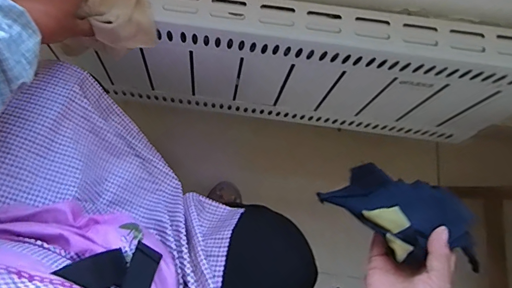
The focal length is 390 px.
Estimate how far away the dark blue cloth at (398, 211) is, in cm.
46.0
